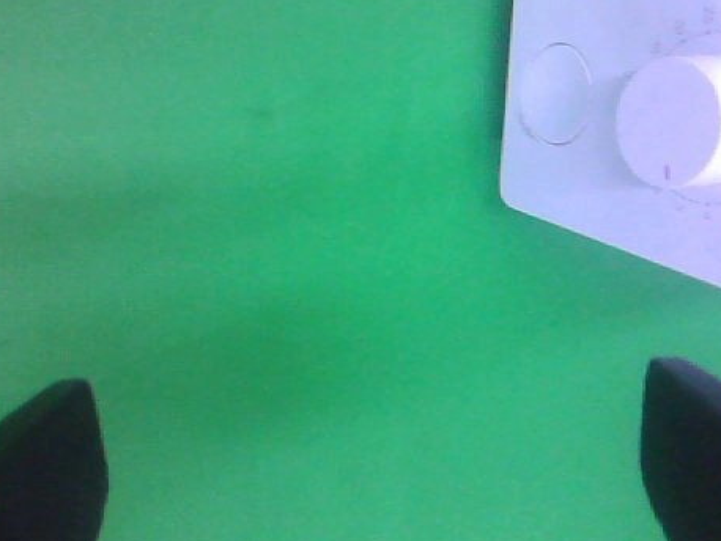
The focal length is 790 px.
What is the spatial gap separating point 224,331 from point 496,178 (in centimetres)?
12.6

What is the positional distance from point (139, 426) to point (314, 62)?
14.5 centimetres

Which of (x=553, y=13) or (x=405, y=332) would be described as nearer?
(x=553, y=13)

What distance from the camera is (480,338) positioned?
0.35m

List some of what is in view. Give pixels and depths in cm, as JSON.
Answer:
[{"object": "round button", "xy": [554, 96], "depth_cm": 26.5}]

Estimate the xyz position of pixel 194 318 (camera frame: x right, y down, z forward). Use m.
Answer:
(-0.060, 0.017, 0.284)

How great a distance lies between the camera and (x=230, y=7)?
0.25m

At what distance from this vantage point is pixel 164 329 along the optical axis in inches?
11.03

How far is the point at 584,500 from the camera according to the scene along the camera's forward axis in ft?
1.39

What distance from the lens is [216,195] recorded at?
0.27 metres

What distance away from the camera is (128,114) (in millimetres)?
250

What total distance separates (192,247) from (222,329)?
0.04 meters

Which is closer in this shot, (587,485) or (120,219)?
(120,219)

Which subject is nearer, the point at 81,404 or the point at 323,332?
the point at 81,404

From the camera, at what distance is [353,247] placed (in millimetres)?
305

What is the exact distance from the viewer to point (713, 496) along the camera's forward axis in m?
0.10

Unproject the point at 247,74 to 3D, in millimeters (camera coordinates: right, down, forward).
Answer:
(-38, -66, 263)

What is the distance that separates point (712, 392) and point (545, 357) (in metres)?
0.27
